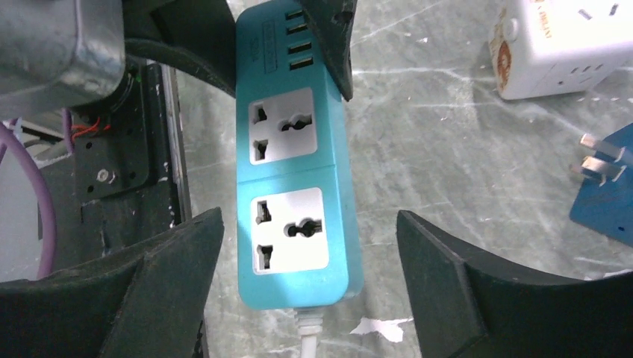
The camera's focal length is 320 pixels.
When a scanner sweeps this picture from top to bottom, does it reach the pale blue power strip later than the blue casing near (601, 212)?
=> no
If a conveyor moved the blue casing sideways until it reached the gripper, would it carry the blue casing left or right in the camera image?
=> left
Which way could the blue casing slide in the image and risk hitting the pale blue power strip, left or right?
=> left
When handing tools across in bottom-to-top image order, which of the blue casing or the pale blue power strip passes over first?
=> the blue casing
